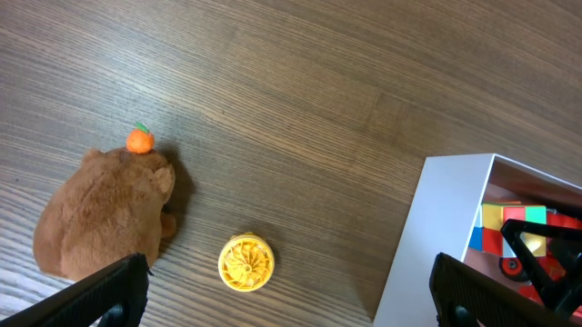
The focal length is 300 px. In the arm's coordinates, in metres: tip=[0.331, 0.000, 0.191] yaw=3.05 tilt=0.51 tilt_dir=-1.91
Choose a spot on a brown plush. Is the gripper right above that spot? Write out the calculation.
Brown plush: at (104, 222)
Where the gripper would land: (262, 205)
Offset right in the picture ≈ -0.111 m
Offset up in the picture ≈ -0.002 m
Picture right, in the arm's axes = (cos(yaw), sin(yaw)) = (cos(3.05), sin(3.05)) = (-0.996, 0.091)
Picture up, in the arm's axes = (-sin(yaw), cos(yaw)) = (-0.091, -0.996)
Move = offset right × picture right + offset up × picture up = -0.111 × (-0.996, 0.091) + (-0.002) × (-0.091, -0.996) = (0.111, -0.008) m
Goal = tip + move = (0.331, 0.000) + (0.111, -0.008) = (0.442, -0.008) m
Length of the move = √(0.111² + (-0.008)²) = 0.111 m
Lined up (within 0.02 m)? 0.111 ≥ 0.02, so no
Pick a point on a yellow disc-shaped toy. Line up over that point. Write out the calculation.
Yellow disc-shaped toy: at (247, 258)
Where the gripper would land: (262, 205)
Offset right in the picture ≈ -0.014 m
Offset up in the picture ≈ -0.045 m
Picture right, in the arm's axes = (cos(yaw), sin(yaw)) = (cos(3.05), sin(3.05)) = (-0.996, 0.091)
Picture up, in the arm's axes = (-sin(yaw), cos(yaw)) = (-0.091, -0.996)
Move = offset right × picture right + offset up × picture up = -0.014 × (-0.996, 0.091) + (-0.045) × (-0.091, -0.996) = (0.018, 0.044) m
Goal = tip + move = (0.331, 0.000) + (0.018, 0.044) = (0.349, 0.044) m
Length of the move = √(0.018² + 0.044²) = 0.048 m
Lined up already (within 0.02 m)? 0.048 ≥ 0.02, so no
